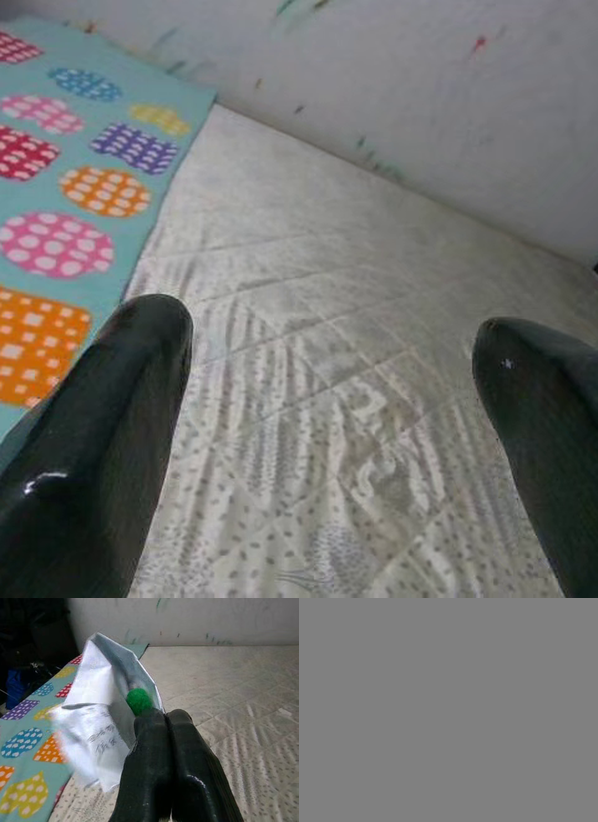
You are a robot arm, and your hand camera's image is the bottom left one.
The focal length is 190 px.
The camera sees the spot at pixel 263,811 at a depth of 41.3 cm.
From the look of it, the wrapper at pixel 105,705 is 10.0 cm from the camera.
From the wrapper at pixel 105,705 to the spot at pixel 62,679 it is 100.3 cm.
Comparing the spot at pixel 43,751 with the spot at pixel 282,670, the nearer to the camera is the spot at pixel 43,751.
Comparing the spot at pixel 139,736 and the spot at pixel 238,704, the smaller distance from the camera belongs to the spot at pixel 139,736.
